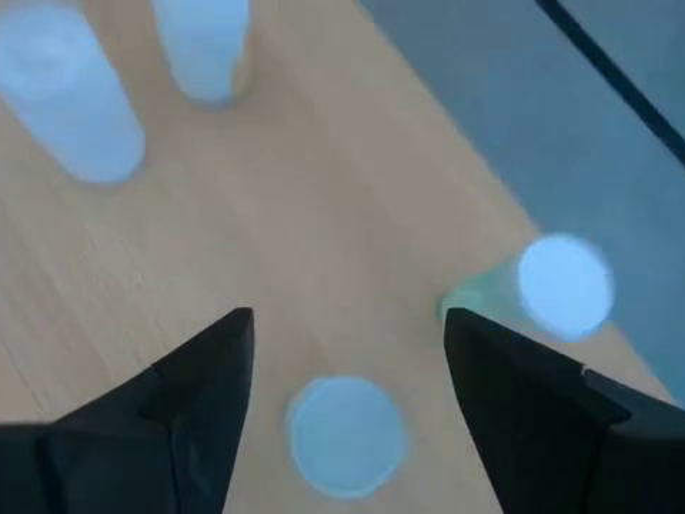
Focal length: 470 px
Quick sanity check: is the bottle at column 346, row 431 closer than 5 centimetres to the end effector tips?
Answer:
yes
